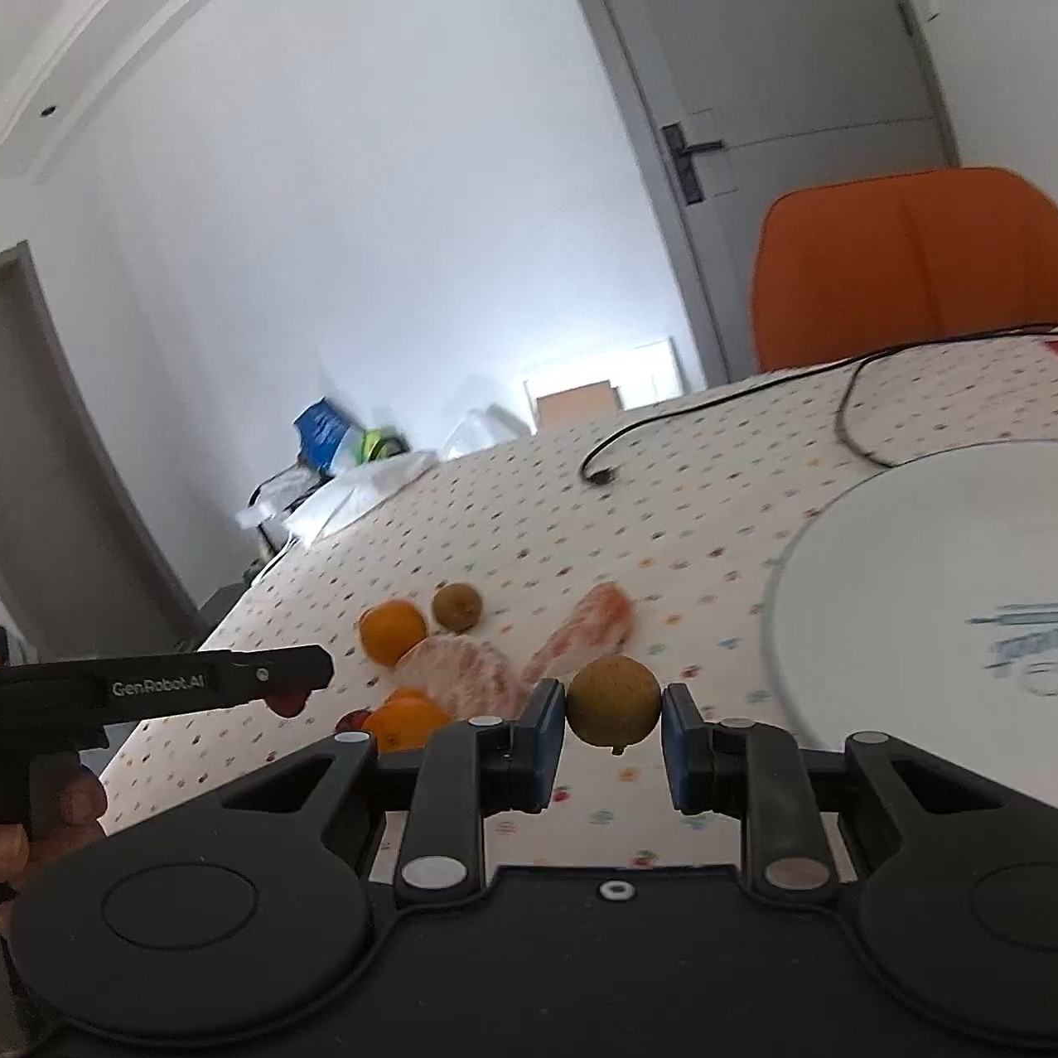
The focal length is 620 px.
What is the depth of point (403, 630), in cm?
30.9
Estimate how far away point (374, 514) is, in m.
0.561
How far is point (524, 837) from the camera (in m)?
0.203
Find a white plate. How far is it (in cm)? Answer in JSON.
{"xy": [1015, 597], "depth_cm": 21.1}
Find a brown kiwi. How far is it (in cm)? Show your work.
Pixel: (613, 701)
Endpoints: (592, 745), (634, 660)
Apparent span = √((634 − 592)² + (745 − 660)²) = 95 px
True span ≈ 2.0 cm
Depth = focal length × true span ÷ apparent span = 620 × 2.0 ÷ 95 = 13.1 cm
